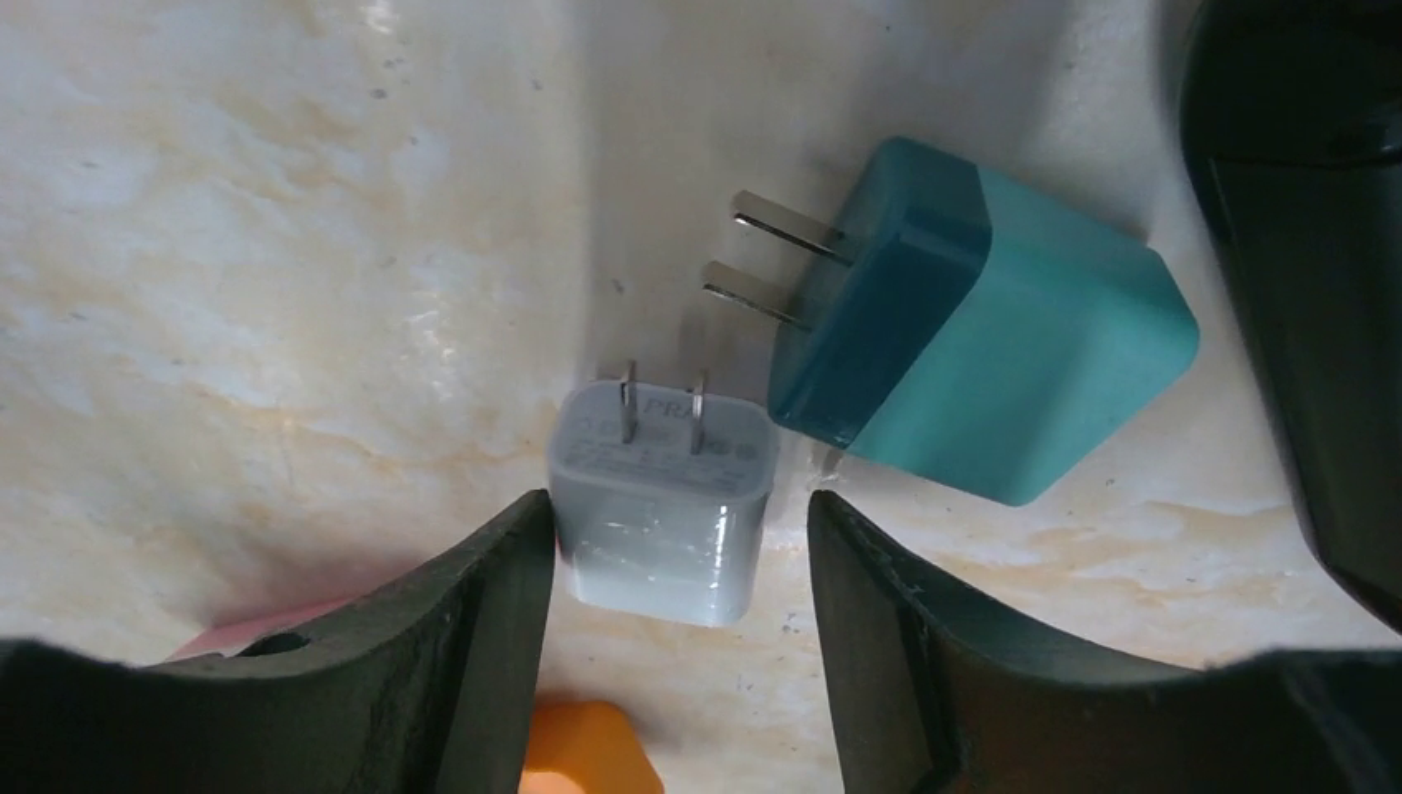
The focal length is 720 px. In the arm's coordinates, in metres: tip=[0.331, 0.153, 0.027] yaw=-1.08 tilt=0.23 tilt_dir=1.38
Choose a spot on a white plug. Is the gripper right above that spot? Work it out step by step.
White plug: at (663, 454)
Where the gripper would land: (682, 500)
Offset right in the image ≈ -0.001 m
Offset up in the image ≈ 0.023 m
Image right, in the arm's axes = (cos(yaw), sin(yaw)) = (cos(-1.08), sin(-1.08)) = (0.471, -0.882)
Image up, in the arm's axes = (-sin(yaw), cos(yaw)) = (0.882, 0.471)
Move = offset right × image right + offset up × image up = -0.001 × (0.471, -0.882) + 0.023 × (0.882, 0.471) = (0.020, 0.012) m
Target = tip + move = (0.331, 0.153) + (0.020, 0.012) = (0.351, 0.165) m
Length of the move = √(0.020² + 0.012²) = 0.023 m
Lined up (within 0.02 m)? 0.023 ≥ 0.02, so no
